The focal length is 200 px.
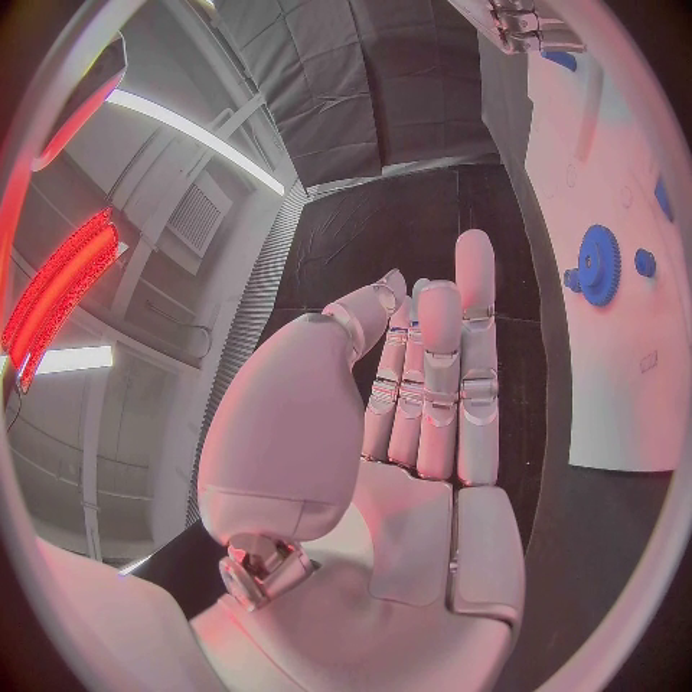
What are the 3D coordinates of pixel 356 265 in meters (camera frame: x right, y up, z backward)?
(0.036, 0.361, -1.048)

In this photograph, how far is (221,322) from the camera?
5.352 ft

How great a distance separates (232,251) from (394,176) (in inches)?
67.28

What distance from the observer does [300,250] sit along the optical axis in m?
1.325

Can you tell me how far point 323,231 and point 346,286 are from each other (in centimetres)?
46.9

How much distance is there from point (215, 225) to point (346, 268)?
1.772m

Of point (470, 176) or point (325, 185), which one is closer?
point (470, 176)

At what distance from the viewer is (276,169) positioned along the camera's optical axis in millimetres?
2082

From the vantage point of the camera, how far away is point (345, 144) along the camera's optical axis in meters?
0.985

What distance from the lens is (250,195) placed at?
202.4 cm

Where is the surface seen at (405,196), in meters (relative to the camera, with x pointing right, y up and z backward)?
(0.335, 0.730, -1.029)

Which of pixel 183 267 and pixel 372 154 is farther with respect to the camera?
pixel 183 267

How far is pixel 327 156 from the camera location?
1073mm

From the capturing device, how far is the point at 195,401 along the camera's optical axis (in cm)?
146.4

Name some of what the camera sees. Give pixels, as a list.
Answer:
- gear [596, 263]

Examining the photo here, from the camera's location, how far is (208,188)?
1.542 metres

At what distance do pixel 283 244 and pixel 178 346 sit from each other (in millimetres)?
1368

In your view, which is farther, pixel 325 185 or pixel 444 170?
pixel 325 185
